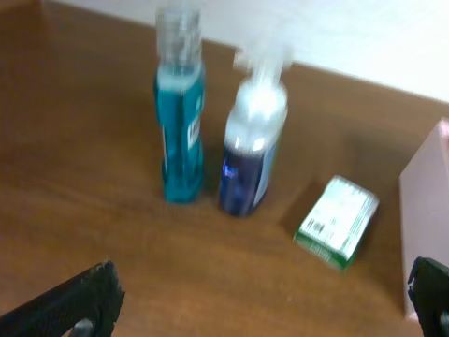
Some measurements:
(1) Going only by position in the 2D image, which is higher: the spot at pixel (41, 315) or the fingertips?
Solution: The fingertips.
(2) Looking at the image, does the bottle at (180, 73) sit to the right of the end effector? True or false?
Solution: False.
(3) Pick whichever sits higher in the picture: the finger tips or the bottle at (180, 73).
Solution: The bottle at (180, 73).
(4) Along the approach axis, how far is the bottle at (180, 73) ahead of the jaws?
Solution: About 15.6 cm.
